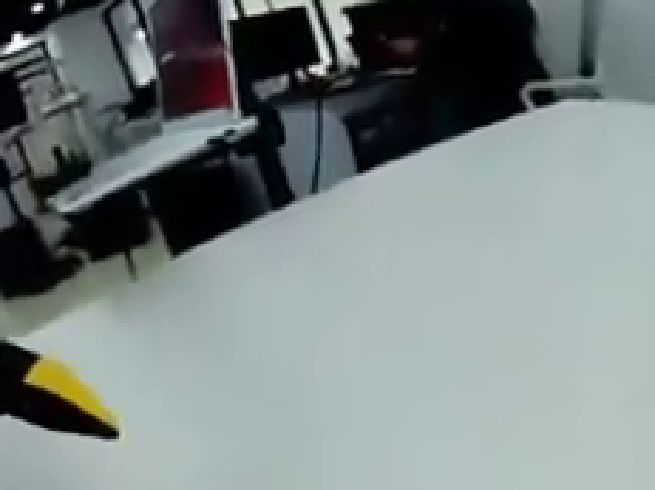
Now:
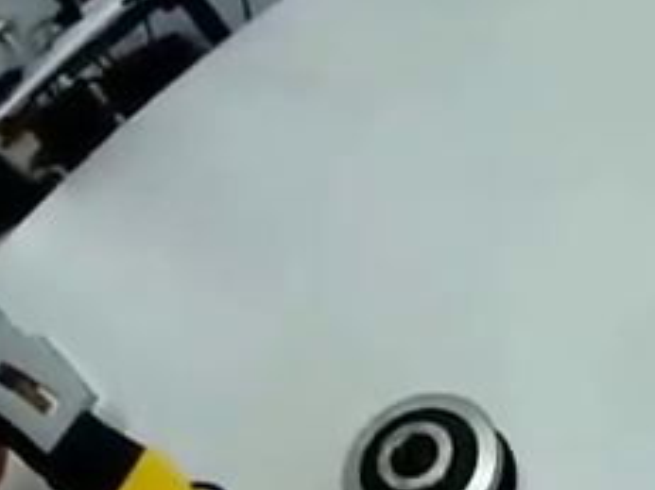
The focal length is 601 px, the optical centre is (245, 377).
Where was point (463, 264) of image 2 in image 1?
out of view
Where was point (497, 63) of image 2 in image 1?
[531, 317]
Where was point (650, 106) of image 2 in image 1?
[654, 394]
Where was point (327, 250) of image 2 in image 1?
[342, 460]
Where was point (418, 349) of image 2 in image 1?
out of view
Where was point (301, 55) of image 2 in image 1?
[356, 248]
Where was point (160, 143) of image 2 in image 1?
[205, 291]
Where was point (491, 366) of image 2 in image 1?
out of view
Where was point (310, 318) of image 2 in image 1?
out of view
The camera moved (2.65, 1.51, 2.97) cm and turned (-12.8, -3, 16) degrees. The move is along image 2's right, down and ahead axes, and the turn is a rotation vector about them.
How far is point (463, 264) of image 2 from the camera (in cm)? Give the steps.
Match in image 1: out of view, so can't triangulate
Depth by eye ≈ 20.1 cm
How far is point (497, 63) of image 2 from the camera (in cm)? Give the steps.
Match in image 1: (531, 317)
Lens distortion: too large to triangulate
Depth by eye ≈ 27.4 cm
